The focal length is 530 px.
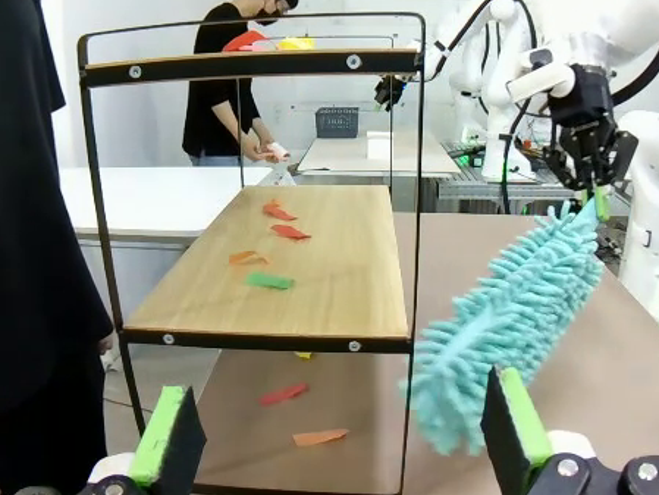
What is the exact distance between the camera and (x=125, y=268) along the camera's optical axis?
181.5 cm

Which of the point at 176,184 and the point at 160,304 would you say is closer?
the point at 160,304

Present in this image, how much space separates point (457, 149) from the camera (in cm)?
253.2

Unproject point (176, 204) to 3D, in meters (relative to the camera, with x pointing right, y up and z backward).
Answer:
(-0.362, 0.100, -1.226)

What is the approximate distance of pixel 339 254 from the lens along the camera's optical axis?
475mm

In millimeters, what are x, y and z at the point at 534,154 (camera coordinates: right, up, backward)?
(923, 407, -2238)

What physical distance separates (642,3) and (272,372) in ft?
2.093

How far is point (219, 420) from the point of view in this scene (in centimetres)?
49.9

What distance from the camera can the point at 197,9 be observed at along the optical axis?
3.137 metres

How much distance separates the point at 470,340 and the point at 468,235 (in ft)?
2.010

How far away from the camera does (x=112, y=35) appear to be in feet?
6.569

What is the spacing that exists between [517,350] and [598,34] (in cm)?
42.4

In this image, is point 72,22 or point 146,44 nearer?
point 72,22

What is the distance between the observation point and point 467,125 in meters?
2.646

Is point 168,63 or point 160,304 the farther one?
point 160,304

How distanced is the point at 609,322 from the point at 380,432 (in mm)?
392

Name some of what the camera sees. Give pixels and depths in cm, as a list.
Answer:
- shelf [344, 282]: 41.8 cm

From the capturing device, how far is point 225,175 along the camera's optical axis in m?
1.499
